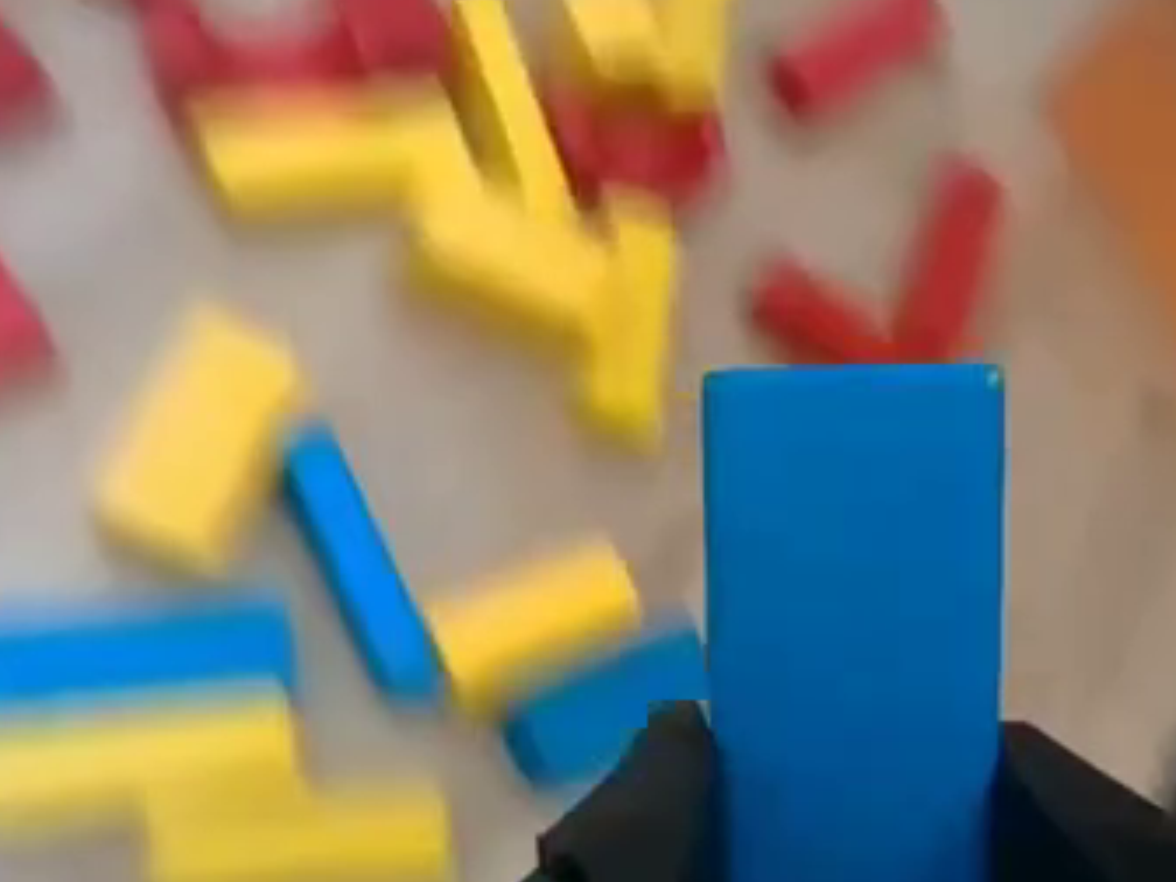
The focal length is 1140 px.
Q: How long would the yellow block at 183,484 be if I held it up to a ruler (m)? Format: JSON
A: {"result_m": 0.064}
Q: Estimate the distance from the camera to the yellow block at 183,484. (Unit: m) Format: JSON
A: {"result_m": 0.286}
